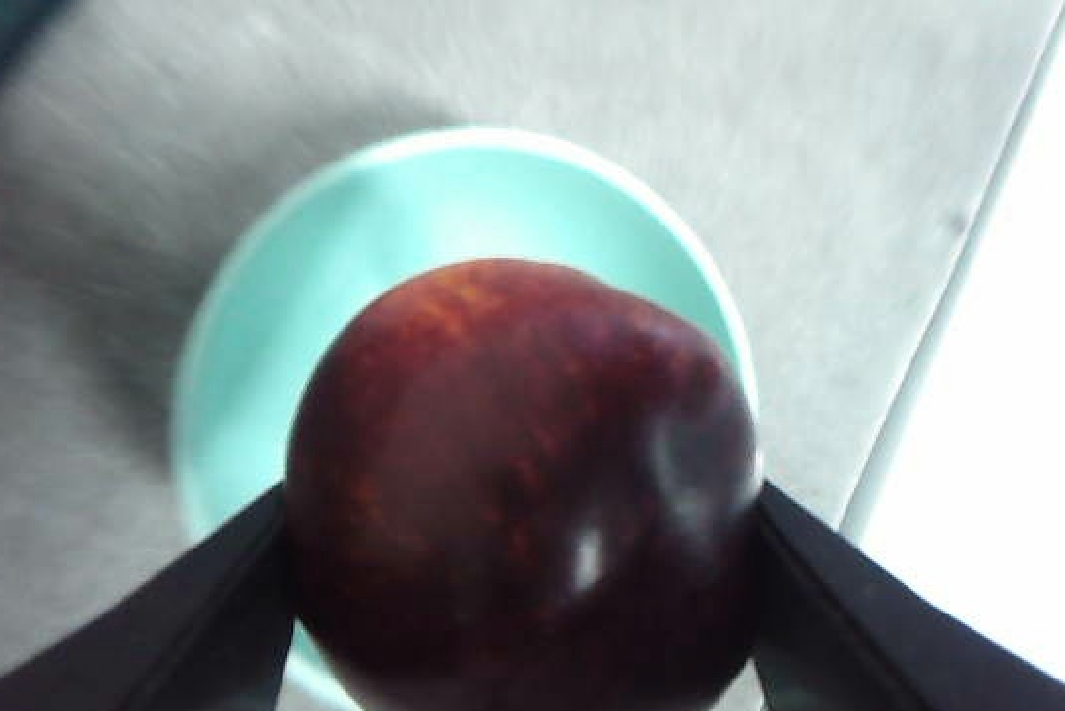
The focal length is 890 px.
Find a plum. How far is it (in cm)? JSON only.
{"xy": [524, 497], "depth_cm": 9.0}
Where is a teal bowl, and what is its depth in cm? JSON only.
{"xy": [254, 343], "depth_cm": 19.6}
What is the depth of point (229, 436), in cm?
18.9
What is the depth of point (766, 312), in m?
0.268
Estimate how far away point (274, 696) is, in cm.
10.9
